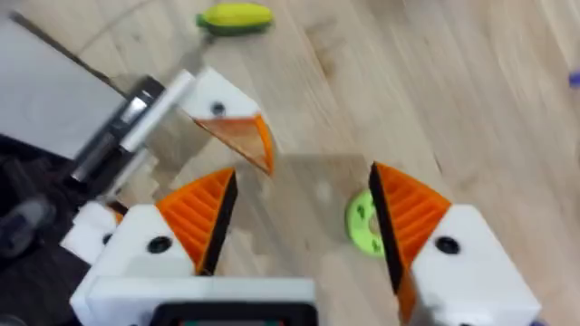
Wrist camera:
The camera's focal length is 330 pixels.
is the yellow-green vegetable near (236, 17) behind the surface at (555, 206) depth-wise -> Nope.
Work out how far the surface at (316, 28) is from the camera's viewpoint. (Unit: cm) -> About 44.0 centimetres.
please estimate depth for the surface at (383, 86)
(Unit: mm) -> About 450 millimetres.
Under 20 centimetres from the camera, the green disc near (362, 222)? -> Nope.
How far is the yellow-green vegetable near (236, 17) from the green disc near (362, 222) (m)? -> About 0.300 metres.
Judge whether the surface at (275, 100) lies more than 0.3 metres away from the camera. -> Yep.
